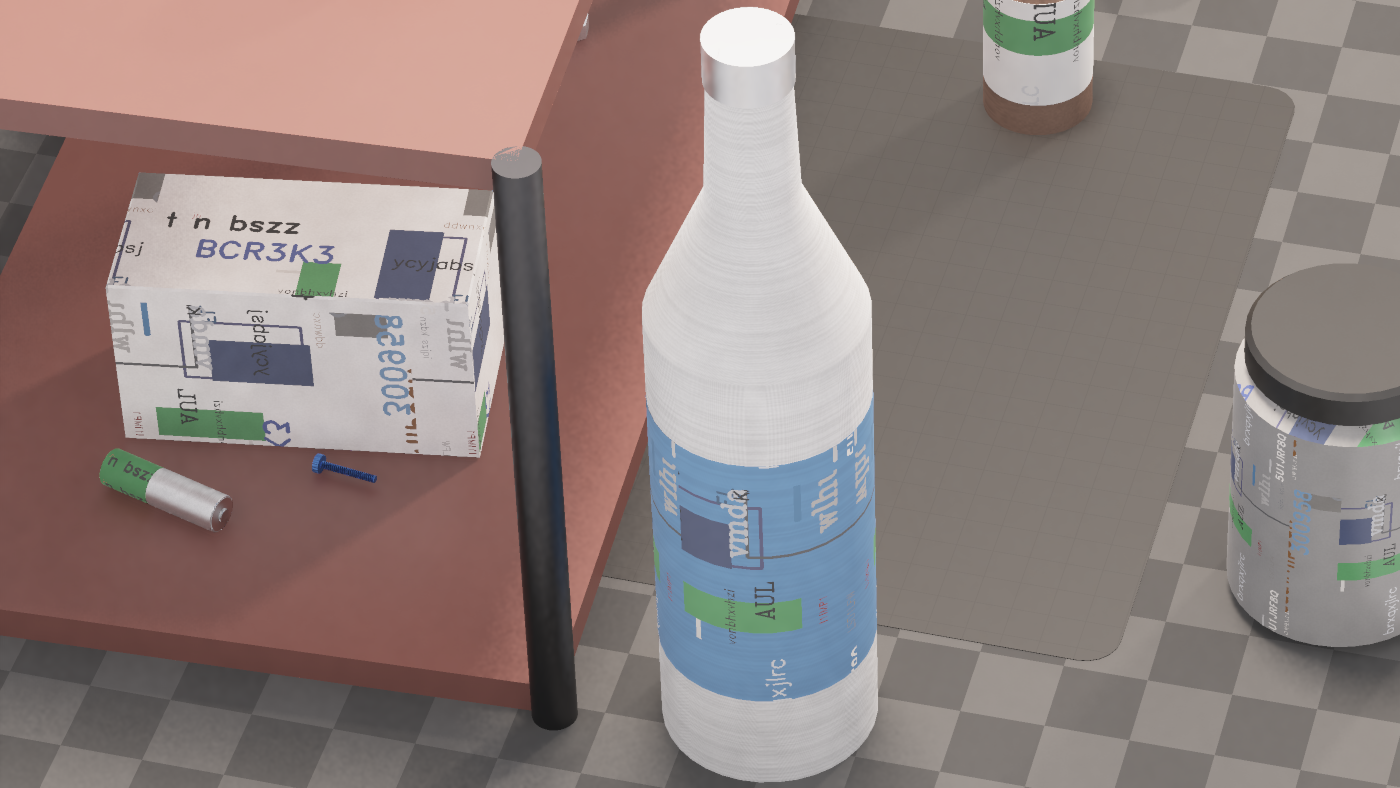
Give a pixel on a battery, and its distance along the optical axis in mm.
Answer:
(166,490), 2096 mm

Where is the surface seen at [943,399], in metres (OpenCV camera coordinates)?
(0.090, 0.002, 2.156)

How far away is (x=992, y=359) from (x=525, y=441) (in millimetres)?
284

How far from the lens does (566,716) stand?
2.034 meters

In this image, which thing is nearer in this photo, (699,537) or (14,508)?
(699,537)

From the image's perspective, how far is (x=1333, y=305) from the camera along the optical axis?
200.5cm

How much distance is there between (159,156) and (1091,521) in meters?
0.406

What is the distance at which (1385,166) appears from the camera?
2247mm

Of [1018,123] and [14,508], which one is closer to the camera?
[14,508]

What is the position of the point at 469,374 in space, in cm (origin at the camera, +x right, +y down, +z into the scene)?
(-8.3, -0.7, 209.3)

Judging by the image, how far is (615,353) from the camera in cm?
216.1

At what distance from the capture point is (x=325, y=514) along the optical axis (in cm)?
210.2

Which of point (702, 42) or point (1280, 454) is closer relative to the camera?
point (702, 42)

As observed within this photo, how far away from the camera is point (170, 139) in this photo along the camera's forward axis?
6.231 feet

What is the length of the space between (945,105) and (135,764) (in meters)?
0.457

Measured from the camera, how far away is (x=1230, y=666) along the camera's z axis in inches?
80.67

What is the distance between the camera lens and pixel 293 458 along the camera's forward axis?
2.125m

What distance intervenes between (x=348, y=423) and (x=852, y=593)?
0.238m

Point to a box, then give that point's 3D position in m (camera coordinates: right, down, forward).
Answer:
[307, 314], at (-0.141, -0.029, 2.083)
